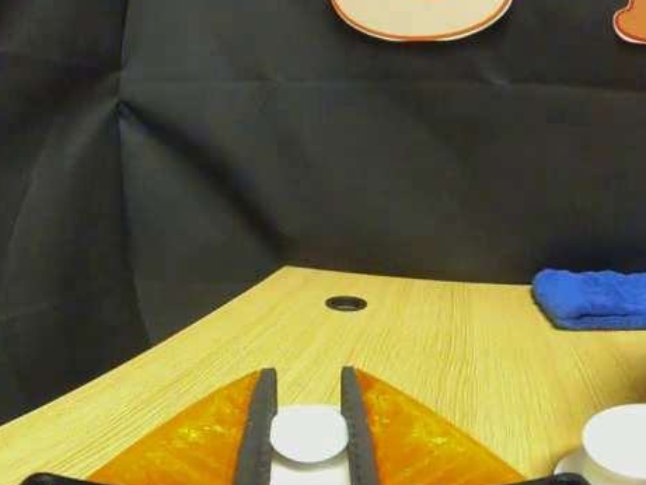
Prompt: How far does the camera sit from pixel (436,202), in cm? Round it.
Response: 66

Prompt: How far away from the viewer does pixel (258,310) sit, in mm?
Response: 582

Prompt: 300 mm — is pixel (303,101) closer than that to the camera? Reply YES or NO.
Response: NO

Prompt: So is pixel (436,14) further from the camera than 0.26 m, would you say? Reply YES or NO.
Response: YES

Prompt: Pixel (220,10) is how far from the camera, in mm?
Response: 614

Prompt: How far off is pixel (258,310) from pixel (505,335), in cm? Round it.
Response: 31

